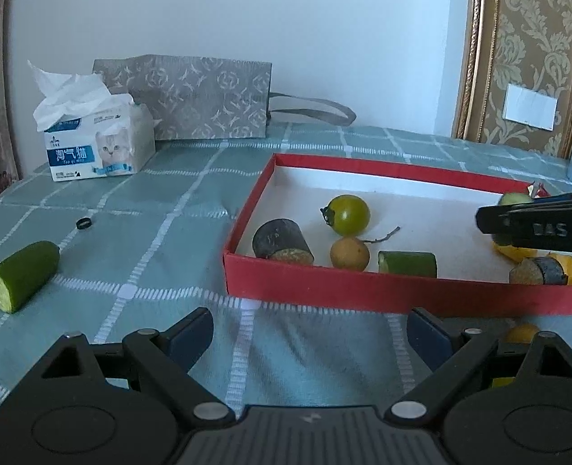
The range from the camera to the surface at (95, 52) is 68.9 centimetres.
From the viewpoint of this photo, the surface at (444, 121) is 71.9 centimetres away.
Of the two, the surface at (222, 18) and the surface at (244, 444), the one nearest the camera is the surface at (244, 444).
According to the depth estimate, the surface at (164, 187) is 35.6 centimetres from the camera.
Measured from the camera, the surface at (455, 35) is 61.9 centimetres away.
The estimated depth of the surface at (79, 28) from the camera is 65.1 centimetres.
